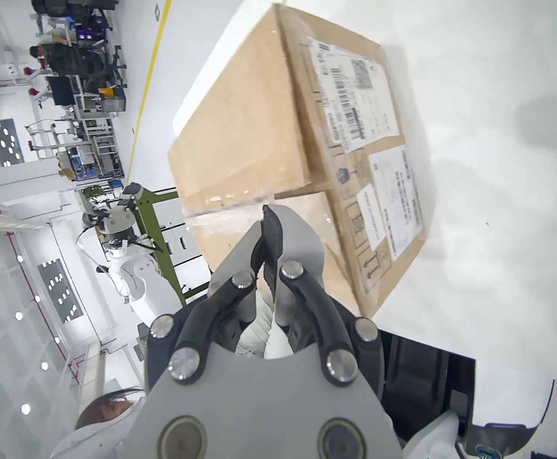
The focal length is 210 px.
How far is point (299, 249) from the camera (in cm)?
9.5
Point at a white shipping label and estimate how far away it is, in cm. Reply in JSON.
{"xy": [368, 204], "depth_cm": 16.8}
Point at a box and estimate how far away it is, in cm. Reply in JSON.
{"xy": [298, 115], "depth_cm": 13.5}
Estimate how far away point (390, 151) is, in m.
0.20
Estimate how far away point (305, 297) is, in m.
0.08
